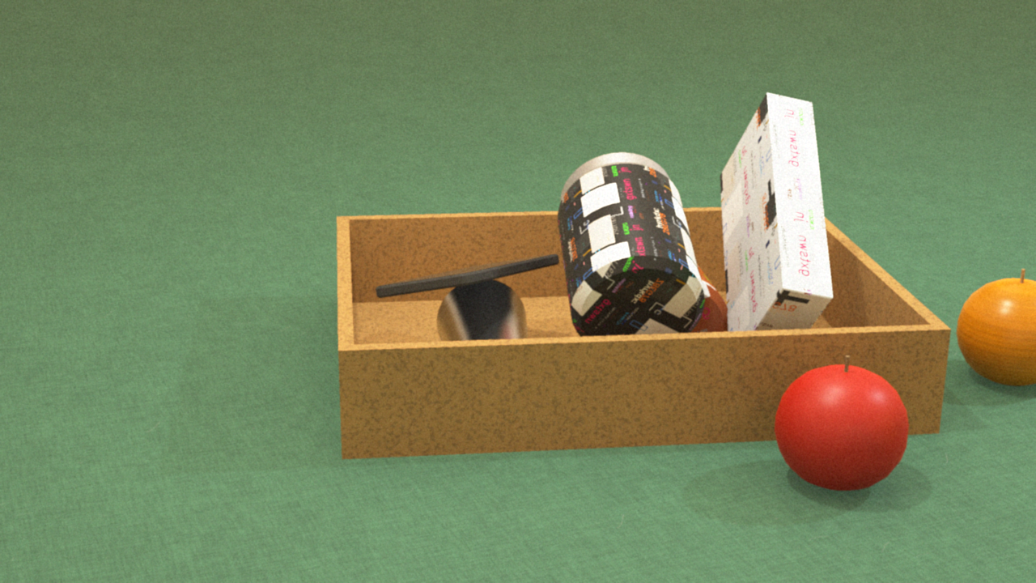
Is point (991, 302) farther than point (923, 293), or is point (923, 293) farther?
point (923, 293)

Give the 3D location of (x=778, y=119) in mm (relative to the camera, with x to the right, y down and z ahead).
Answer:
(187, -123, 1051)

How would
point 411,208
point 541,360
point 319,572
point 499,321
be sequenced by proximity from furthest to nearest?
point 411,208 > point 499,321 > point 541,360 > point 319,572

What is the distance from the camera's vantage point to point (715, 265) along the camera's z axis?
1242 mm

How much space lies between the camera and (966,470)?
0.935m

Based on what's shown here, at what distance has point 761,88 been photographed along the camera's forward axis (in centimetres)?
209.7

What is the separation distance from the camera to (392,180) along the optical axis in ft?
5.237

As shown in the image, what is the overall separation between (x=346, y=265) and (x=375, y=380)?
0.570 feet

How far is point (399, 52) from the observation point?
2349 millimetres

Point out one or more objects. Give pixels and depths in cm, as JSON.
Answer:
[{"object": "phone", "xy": [466, 276], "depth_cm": 96.7}]

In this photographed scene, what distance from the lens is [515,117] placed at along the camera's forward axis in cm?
190.5

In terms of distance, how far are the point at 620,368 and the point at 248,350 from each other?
32.4 cm

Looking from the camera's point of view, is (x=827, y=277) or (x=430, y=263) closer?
(x=827, y=277)

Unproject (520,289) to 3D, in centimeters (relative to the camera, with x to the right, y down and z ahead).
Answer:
(0.2, -0.2, 122.8)

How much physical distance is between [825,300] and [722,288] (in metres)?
0.285

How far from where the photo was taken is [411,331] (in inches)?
45.39

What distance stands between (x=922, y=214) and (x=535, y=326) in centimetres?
52.6

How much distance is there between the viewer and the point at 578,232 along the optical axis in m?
0.989
